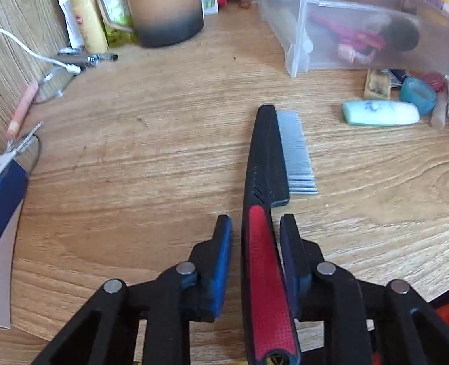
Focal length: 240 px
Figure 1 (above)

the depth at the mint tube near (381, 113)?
15.3 cm.
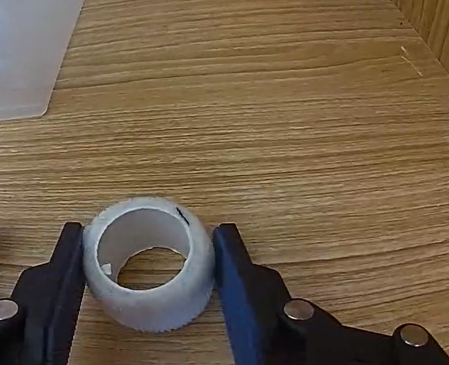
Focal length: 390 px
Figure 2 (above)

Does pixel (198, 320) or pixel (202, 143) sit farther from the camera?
Pixel (202, 143).
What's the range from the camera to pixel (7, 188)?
15.2 cm.
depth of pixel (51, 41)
18.6 cm.
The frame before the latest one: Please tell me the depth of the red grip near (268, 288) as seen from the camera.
8.7 cm.
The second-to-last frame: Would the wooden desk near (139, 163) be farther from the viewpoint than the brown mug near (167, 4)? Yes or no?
No.
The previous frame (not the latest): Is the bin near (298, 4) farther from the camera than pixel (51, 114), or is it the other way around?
Pixel (51, 114).
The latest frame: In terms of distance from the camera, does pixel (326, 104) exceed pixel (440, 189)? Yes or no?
Yes.
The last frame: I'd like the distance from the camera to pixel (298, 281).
12.7 cm.
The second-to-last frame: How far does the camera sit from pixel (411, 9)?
22.0 cm.
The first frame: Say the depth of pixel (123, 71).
23.2 cm.
